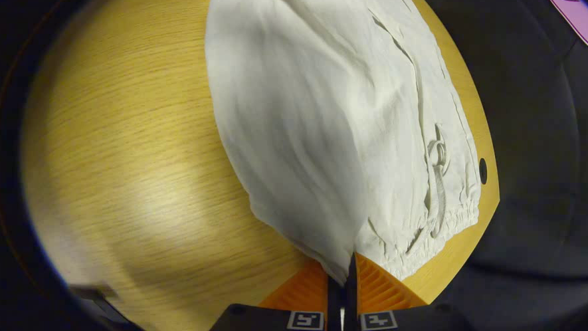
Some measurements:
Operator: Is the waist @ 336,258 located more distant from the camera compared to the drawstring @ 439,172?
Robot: No.
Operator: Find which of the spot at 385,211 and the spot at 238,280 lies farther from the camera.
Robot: spot at 385,211
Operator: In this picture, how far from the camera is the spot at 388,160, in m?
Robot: 0.146
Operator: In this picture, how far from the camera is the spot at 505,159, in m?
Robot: 0.297
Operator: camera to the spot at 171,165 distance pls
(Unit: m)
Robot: 0.102
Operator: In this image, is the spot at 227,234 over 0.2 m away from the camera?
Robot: No.
